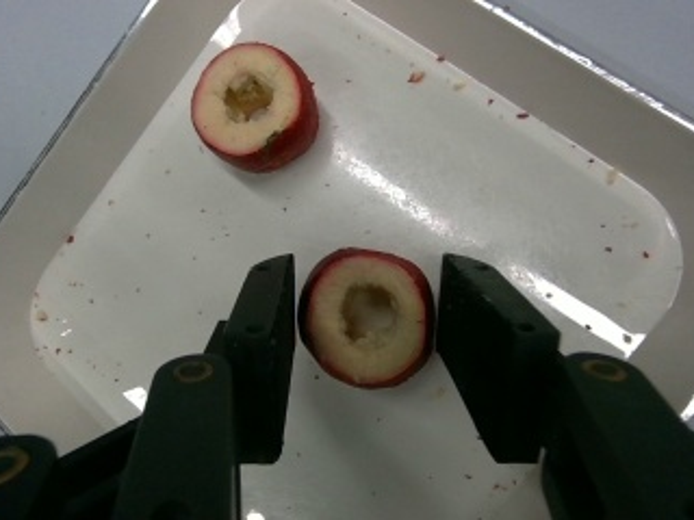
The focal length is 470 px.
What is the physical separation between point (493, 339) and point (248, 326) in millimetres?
38

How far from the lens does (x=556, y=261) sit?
0.364 ft

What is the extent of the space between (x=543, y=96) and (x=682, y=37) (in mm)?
37

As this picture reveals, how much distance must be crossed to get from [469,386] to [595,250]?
2.00 inches

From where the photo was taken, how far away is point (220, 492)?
0.152ft

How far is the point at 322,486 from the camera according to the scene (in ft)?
0.380

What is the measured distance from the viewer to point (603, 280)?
0.109 metres

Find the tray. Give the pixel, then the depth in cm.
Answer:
[562,120], 11.0 cm

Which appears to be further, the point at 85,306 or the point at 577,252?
the point at 85,306

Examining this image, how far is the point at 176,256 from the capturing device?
128mm

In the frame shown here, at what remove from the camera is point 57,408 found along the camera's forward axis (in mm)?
125

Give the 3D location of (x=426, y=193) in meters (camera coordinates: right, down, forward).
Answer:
(0.019, -0.016, 0.117)

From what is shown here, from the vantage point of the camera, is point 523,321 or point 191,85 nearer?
point 523,321

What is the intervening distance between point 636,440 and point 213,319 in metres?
0.098

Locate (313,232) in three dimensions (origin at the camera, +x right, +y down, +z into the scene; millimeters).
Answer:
(-9, -7, 121)

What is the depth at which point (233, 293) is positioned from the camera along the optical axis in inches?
4.86

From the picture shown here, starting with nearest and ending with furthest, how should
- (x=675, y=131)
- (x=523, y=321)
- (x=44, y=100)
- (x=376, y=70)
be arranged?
1. (x=523, y=321)
2. (x=675, y=131)
3. (x=376, y=70)
4. (x=44, y=100)

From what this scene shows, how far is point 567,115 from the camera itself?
10.9cm
